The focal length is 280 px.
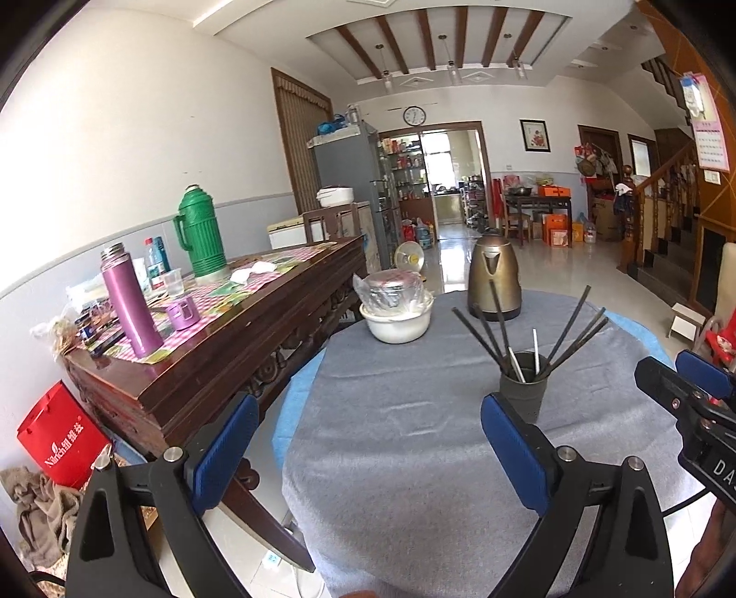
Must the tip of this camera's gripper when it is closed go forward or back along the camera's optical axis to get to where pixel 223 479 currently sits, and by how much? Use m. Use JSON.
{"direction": "back", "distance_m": 0.058}

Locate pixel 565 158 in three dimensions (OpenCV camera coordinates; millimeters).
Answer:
(3265, -2601, 3241)

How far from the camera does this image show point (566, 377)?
427 millimetres

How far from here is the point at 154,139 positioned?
97.7 centimetres

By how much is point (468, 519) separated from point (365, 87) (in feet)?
15.282

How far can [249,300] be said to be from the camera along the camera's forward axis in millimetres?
535

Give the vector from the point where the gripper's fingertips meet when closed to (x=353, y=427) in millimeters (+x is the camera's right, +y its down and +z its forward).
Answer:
(-22, 150, 316)

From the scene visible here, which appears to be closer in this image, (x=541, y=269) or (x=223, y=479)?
(x=223, y=479)

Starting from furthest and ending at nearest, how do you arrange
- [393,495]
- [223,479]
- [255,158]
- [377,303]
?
[255,158]
[377,303]
[393,495]
[223,479]

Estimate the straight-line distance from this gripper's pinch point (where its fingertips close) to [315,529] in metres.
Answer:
0.295

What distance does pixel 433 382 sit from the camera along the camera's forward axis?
515mm

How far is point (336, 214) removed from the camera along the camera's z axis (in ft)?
5.576

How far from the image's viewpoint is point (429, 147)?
160.61 inches

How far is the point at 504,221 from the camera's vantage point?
12.613 ft

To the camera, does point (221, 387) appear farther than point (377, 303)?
No

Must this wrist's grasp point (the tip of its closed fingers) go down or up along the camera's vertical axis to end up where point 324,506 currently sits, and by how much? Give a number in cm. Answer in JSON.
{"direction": "down", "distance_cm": 22.0}

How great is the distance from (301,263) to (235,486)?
0.580m

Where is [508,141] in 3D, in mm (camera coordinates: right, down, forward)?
(2253, -2775, 3460)

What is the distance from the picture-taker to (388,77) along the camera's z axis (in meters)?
2.319

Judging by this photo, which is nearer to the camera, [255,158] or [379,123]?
[255,158]

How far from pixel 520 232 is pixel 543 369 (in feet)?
13.074

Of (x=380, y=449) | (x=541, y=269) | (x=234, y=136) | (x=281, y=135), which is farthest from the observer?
(x=541, y=269)

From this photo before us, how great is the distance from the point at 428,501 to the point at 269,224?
2.208m

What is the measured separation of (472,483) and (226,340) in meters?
0.436

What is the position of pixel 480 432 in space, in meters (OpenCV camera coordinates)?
(0.172, 0.177, 0.381)

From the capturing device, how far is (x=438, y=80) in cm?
304.6

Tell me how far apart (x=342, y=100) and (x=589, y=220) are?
4.505 meters
